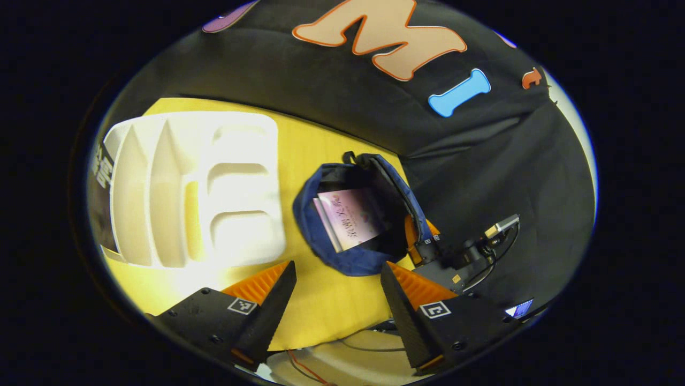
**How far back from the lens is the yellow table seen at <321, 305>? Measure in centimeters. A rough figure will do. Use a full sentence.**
In camera coordinates, the yellow table seen at <321, 305> has a depth of 30 centimeters.

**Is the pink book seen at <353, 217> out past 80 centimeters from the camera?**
No.

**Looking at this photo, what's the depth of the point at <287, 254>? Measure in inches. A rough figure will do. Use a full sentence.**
Looking through the camera, the point at <287, 254> is about 13 inches away.

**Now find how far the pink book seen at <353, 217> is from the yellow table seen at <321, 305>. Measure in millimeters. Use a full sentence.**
The Euclidean distance from the yellow table seen at <321, 305> to the pink book seen at <353, 217> measures 252 millimeters.

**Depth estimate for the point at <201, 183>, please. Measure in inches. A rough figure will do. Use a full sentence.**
The camera is separated from the point at <201, 183> by 6 inches.

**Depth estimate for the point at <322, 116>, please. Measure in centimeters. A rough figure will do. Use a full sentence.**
From the lens, the point at <322, 116> is about 51 centimeters away.

